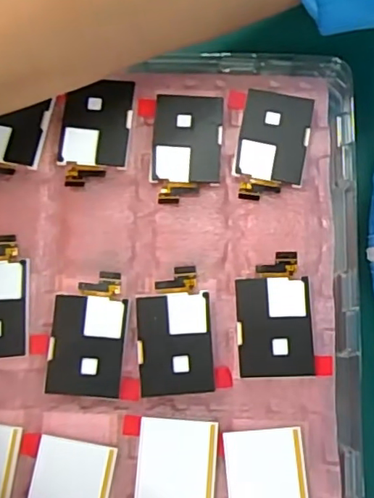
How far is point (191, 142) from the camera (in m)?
0.272
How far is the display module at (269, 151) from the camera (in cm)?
27.3
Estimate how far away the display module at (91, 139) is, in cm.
27.6
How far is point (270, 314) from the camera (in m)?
0.253
